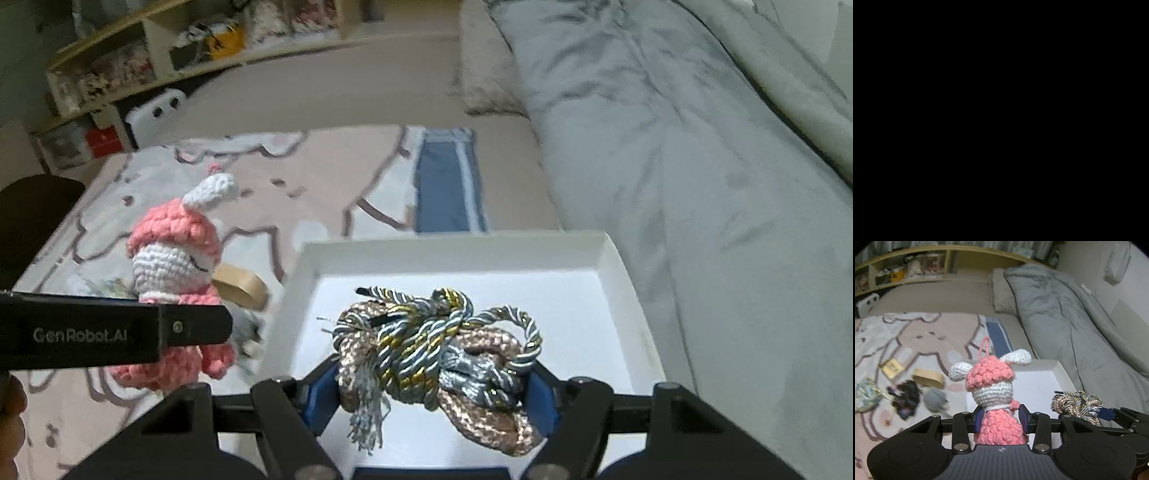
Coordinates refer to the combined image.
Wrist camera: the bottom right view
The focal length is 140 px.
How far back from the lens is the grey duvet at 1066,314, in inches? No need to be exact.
Approximately 22 in
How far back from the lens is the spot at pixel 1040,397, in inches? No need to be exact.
Approximately 15 in
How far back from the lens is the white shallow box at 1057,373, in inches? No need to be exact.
Approximately 17 in
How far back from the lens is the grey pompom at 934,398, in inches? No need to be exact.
Approximately 10 in
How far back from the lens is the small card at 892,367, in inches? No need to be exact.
Approximately 11 in
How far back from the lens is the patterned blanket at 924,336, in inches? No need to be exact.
Approximately 16 in
